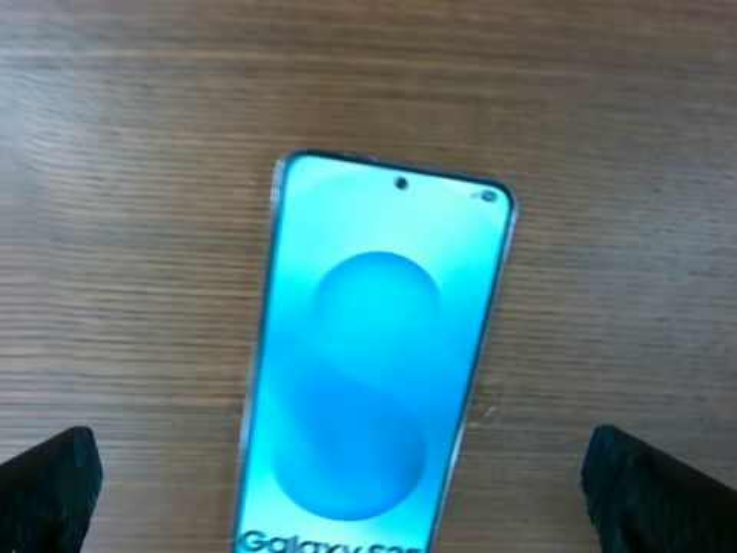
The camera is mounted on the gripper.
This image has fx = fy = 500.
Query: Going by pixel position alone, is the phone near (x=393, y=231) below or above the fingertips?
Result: The phone near (x=393, y=231) appears above the fingertips in the camera image.
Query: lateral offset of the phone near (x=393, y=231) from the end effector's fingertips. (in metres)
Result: 0.016 m to the right.
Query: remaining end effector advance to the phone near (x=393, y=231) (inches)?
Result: Estimated 2.9 in.
